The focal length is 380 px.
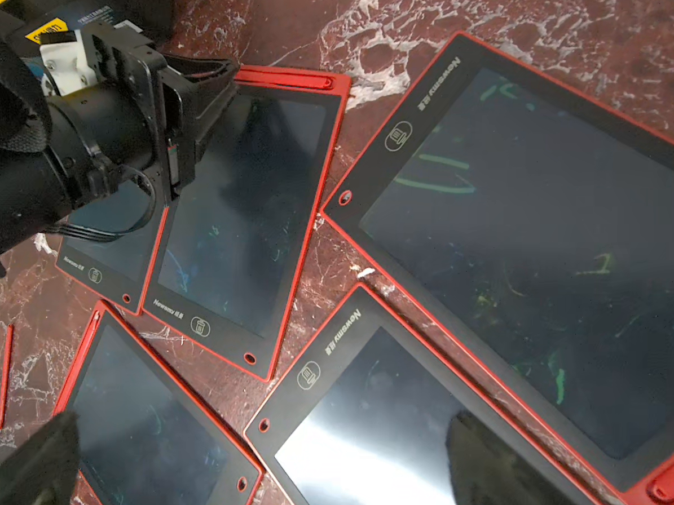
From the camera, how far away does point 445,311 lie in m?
0.255

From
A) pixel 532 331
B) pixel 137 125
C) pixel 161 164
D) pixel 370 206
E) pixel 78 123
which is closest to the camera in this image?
pixel 78 123

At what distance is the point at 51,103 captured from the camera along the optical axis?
6.68 inches

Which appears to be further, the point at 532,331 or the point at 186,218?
the point at 186,218

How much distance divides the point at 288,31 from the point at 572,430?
0.307 meters

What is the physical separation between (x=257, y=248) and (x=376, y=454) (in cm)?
15.3

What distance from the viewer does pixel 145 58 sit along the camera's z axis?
177mm

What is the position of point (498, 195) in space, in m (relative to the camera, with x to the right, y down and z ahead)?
(0.092, -0.033, 0.248)

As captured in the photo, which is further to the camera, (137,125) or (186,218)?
(186,218)

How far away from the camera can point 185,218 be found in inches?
12.66

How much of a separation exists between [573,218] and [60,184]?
0.898ft

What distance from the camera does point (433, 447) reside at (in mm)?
255

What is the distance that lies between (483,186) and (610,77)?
0.082 metres

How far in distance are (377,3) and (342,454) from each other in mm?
297

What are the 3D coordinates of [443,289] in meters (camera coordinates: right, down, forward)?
(0.062, 0.020, 0.255)

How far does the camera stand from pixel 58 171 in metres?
0.167

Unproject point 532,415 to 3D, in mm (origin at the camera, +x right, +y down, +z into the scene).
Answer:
(101, 80, 240)

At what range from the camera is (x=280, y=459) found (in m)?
0.284

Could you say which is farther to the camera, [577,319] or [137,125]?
[577,319]

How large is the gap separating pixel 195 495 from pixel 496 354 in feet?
0.808

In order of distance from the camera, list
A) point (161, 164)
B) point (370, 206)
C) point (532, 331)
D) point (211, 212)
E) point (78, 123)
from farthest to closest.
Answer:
point (211, 212)
point (370, 206)
point (532, 331)
point (161, 164)
point (78, 123)

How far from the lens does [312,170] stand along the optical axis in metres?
0.285

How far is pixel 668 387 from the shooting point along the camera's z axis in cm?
22.4
